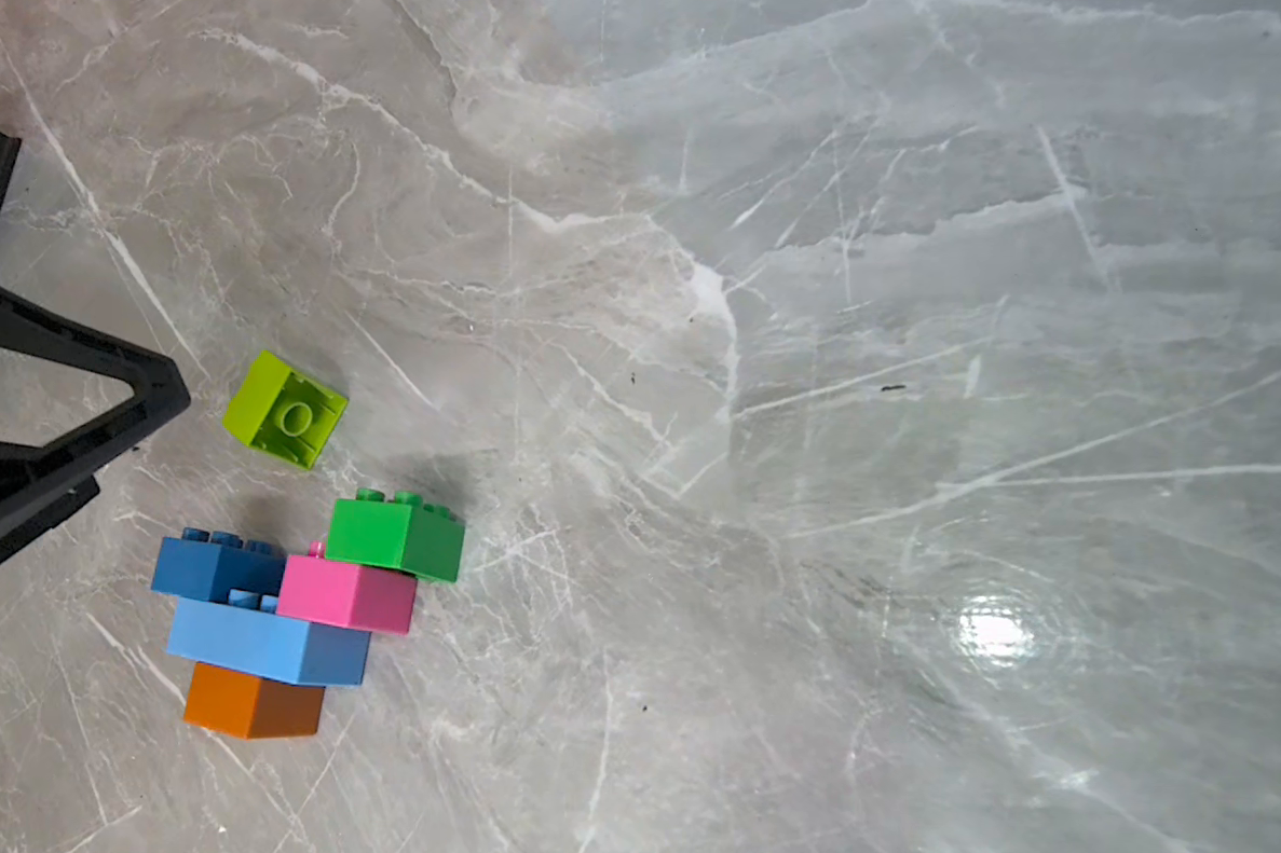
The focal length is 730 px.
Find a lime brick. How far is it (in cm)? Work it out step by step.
Location: (287, 411)
Edges: (261, 452), (305, 375)
Span in the image = sqrt((305 - 261)**2 + (452 - 375)**2) = 89 px
True span ~ 3.2 cm
Depth = focal length * true span / span in the image = 730 * 3.2 / 89 = 26.2 cm
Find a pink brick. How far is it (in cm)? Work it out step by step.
Location: (349, 599)
Edges: (283, 575), (413, 602)
Span in the image = sqrt((413 - 283)**2 + (602 - 575)**2) = 133 px
True span ~ 4.3 cm
Depth = focal length * true span / span in the image = 730 * 4.3 / 133 = 23.6 cm
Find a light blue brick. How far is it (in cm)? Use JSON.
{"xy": [266, 643], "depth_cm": 24.2}
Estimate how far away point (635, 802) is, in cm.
21.3
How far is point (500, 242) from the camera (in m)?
0.28
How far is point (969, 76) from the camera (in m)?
0.22
